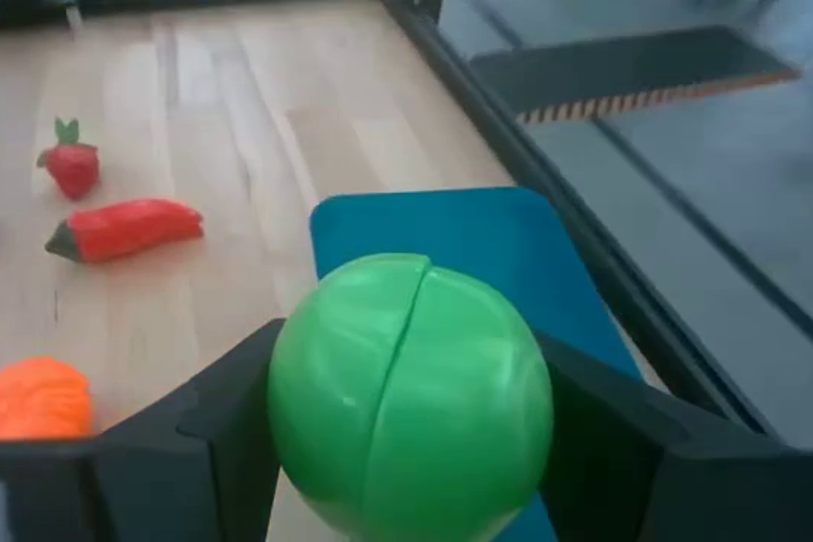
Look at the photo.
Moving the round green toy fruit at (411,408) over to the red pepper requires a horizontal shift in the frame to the left.
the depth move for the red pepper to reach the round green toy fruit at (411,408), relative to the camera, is closer
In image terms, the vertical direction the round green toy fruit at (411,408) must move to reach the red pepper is up.
